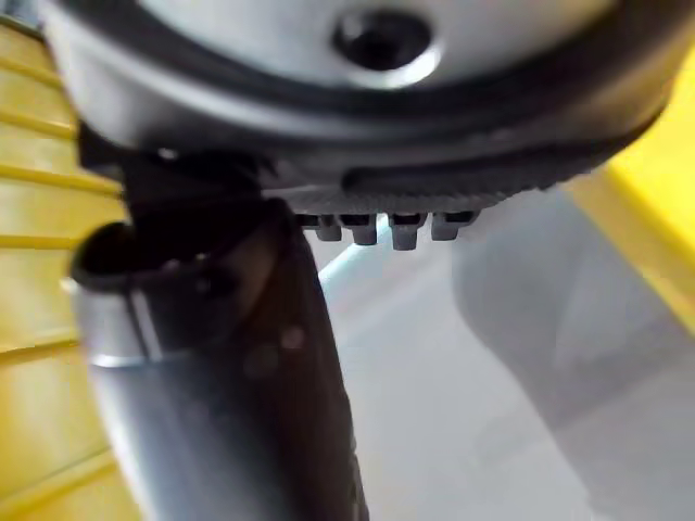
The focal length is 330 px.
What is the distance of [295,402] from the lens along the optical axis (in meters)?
0.064

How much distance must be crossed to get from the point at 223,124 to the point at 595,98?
0.059 m

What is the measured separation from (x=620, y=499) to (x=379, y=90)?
0.267m

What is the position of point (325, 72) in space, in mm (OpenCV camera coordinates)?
(-4, -29, 50)

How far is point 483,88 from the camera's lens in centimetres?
5.0

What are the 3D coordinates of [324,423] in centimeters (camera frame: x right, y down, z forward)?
(-0.7, 3.4, 7.1)

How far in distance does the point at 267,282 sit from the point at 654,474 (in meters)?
0.259

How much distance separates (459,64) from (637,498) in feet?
0.868

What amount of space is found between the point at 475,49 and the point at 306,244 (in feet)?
0.150

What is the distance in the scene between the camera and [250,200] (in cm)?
5.9

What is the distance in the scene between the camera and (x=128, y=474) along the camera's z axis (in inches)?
2.39

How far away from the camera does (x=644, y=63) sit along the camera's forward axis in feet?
0.166

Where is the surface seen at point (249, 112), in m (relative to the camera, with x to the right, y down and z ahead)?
(-0.016, -0.024, 0.051)

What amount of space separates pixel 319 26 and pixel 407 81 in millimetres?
15

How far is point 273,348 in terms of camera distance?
0.196 feet

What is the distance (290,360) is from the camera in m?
0.063

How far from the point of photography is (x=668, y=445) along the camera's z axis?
18.6 centimetres

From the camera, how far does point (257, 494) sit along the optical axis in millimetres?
61
